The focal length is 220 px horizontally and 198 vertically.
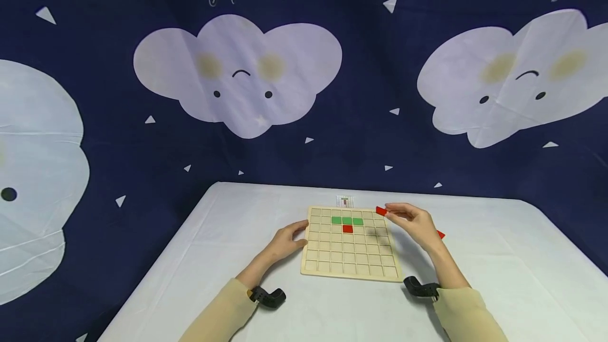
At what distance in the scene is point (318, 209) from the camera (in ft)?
2.126

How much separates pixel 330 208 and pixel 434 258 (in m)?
0.294

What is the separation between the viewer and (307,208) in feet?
2.143

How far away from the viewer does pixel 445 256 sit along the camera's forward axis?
0.410m

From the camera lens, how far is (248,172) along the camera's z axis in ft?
2.424

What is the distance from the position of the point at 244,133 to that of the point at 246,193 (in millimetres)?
221

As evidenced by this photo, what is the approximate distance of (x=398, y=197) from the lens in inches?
28.43

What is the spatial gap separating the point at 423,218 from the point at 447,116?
26.7 centimetres

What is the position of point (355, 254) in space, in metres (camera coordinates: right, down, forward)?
(0.126, 0.217, 0.529)

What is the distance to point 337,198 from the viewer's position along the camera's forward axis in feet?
2.286

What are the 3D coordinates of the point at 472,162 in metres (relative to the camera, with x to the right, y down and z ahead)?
(0.462, -0.029, 0.609)

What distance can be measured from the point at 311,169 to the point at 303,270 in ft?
1.051

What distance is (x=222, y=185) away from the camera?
0.757 m

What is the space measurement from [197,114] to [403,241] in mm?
640

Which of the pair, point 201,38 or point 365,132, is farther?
point 365,132

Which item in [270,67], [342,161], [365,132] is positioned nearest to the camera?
[270,67]

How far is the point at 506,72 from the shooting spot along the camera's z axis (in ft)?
1.525

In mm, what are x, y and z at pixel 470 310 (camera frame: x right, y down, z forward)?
(266, 245, 355)

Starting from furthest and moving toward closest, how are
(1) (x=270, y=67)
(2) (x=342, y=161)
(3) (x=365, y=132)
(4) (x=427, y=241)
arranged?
(2) (x=342, y=161)
(3) (x=365, y=132)
(1) (x=270, y=67)
(4) (x=427, y=241)

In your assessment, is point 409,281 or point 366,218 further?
point 366,218

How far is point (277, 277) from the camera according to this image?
48.8 cm

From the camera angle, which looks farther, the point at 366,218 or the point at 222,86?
the point at 366,218

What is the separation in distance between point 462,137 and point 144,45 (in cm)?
75.4
